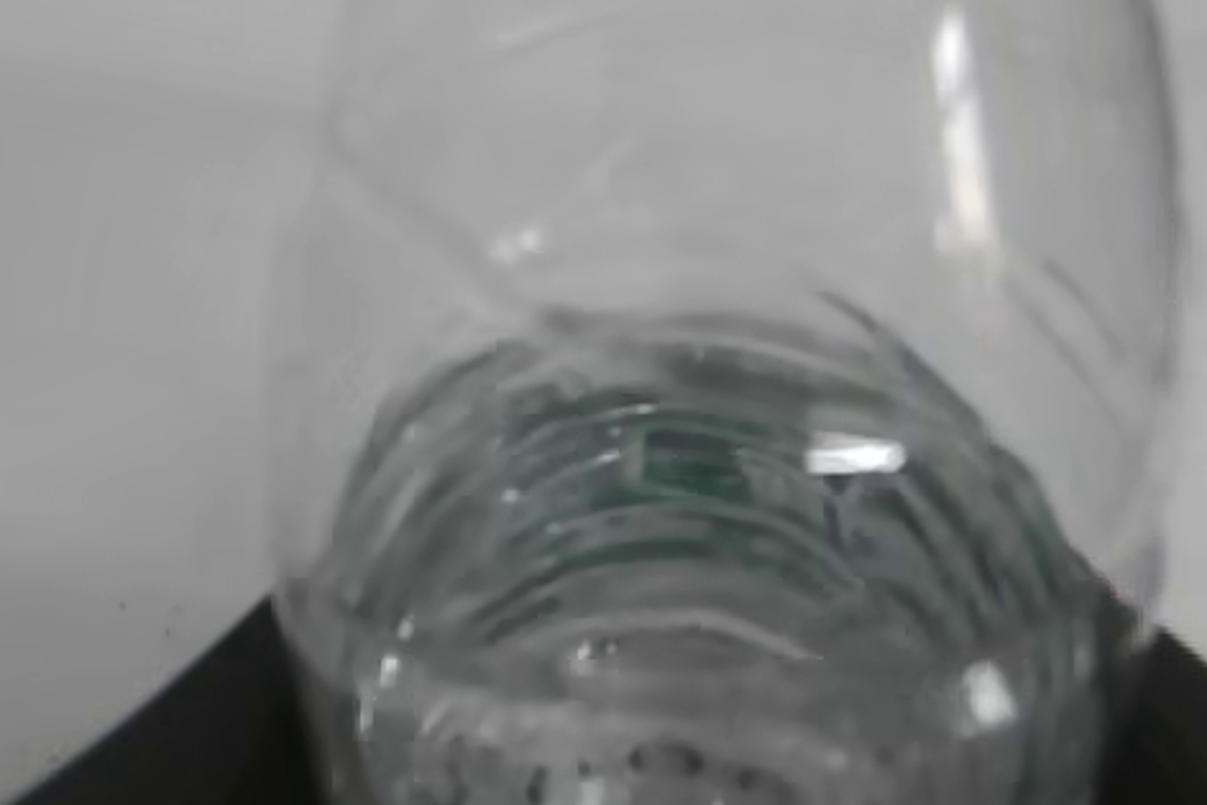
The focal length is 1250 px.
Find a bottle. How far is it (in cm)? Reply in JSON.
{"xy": [737, 320], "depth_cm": 27.6}
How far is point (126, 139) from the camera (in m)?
0.33
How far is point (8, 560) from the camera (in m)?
0.21
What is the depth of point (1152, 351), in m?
0.28
